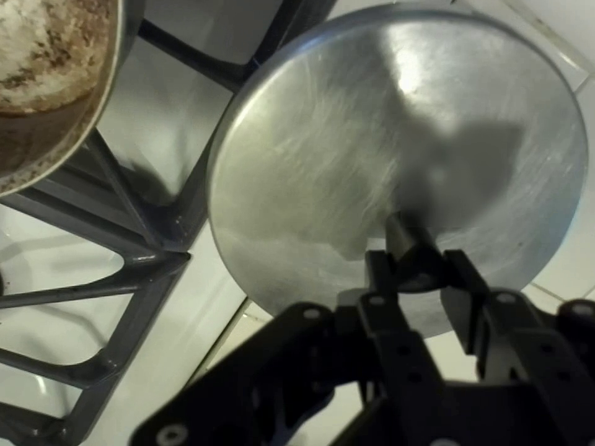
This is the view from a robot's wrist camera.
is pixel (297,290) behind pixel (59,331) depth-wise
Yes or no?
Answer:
No.
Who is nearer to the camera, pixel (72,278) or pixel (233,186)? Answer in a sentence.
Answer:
Pixel (233,186) sits closer.
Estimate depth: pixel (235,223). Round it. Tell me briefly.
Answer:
Maybe 18 centimetres.
